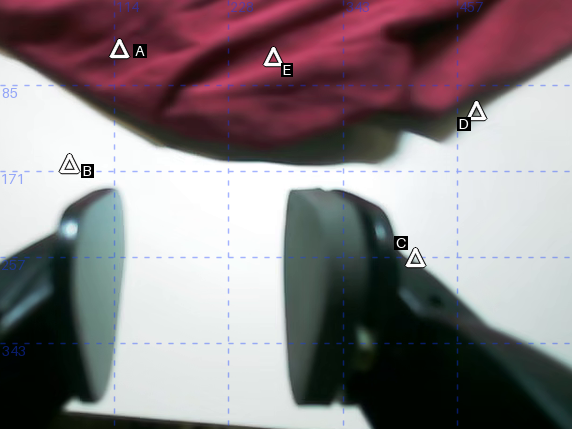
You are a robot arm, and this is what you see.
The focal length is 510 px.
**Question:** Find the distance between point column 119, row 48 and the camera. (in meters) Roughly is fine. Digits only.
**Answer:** 0.24

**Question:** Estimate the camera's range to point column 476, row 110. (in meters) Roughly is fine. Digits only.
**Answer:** 0.23

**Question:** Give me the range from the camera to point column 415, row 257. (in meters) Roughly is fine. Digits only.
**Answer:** 0.20

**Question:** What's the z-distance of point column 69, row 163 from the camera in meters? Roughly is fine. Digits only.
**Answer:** 0.24

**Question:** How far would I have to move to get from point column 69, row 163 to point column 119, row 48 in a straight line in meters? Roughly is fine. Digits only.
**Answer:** 0.06

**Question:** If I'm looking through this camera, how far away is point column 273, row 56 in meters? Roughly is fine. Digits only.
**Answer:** 0.22

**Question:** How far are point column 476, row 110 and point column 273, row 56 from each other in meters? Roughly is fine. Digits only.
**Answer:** 0.09

